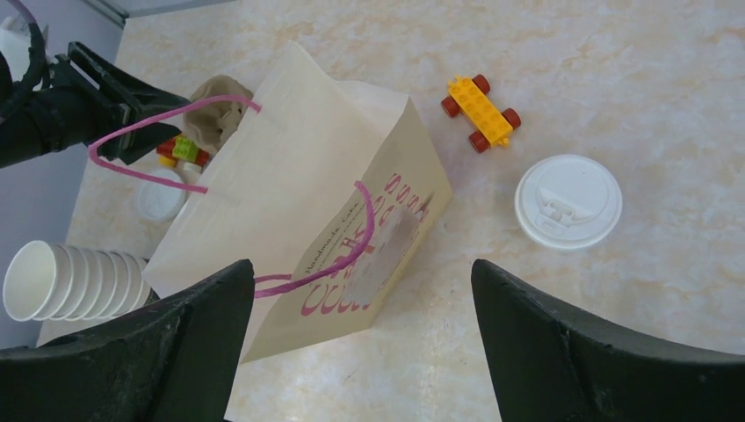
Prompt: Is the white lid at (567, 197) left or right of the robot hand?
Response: Right

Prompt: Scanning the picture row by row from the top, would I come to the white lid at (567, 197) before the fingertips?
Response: Yes

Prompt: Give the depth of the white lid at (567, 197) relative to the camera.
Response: Around 34.0 cm

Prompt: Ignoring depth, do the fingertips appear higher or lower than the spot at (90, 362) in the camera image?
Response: Higher

